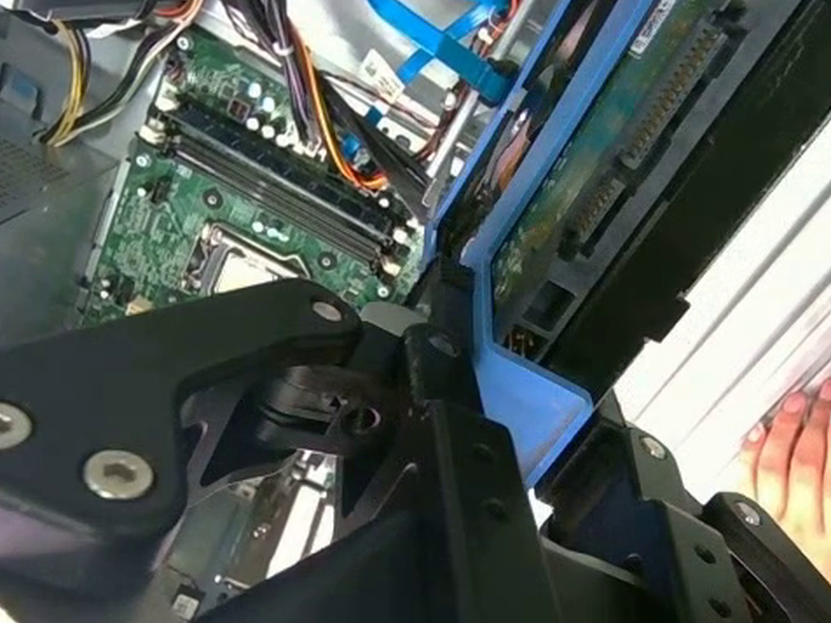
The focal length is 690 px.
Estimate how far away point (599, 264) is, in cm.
12.1
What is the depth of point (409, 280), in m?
0.428
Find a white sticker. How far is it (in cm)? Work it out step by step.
Pixel: (374, 70)
Endpoints: (365, 60), (399, 95)
Apparent size = √((399 − 365)² + (95 − 60)²) = 49 px
True size ≈ 2.4 cm
Distance from the camera = focal length × true size / apparent size = 690 × 2.4 / 49 = 33.8 cm
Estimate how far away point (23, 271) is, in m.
0.359
